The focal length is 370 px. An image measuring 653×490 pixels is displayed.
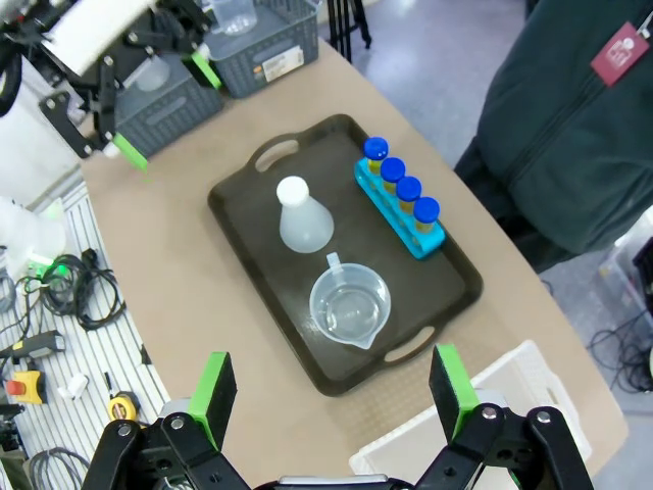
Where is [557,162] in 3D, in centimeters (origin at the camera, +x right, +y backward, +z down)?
(34.5, -47.0, -13.3)

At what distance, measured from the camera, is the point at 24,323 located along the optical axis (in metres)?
0.720

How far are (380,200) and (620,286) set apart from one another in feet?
4.777

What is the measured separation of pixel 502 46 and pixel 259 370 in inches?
88.22

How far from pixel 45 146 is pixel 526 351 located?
2091mm

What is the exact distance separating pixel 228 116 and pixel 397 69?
1437 mm

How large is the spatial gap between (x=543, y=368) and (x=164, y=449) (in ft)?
1.596

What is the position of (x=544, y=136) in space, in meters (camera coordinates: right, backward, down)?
(0.325, -0.472, -0.173)

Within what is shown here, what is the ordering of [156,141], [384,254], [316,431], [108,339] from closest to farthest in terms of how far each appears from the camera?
[316,431] < [384,254] < [156,141] < [108,339]

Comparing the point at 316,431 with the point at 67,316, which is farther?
the point at 67,316

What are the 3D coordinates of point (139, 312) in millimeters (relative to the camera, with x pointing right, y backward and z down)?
(-323, -576, 104)

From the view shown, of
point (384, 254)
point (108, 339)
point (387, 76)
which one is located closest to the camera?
point (384, 254)

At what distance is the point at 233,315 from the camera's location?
22.06 inches

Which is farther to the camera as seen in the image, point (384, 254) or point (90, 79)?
point (384, 254)

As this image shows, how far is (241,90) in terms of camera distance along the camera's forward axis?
2.176ft

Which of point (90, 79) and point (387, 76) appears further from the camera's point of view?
point (387, 76)

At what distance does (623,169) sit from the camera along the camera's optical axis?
1.253 feet

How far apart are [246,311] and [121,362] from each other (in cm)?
36.6

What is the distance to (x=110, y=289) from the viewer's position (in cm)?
73.1

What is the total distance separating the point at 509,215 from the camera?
0.685 m

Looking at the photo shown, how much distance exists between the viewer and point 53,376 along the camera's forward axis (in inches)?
26.79

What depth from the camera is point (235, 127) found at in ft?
2.194

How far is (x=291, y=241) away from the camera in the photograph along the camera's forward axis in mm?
548
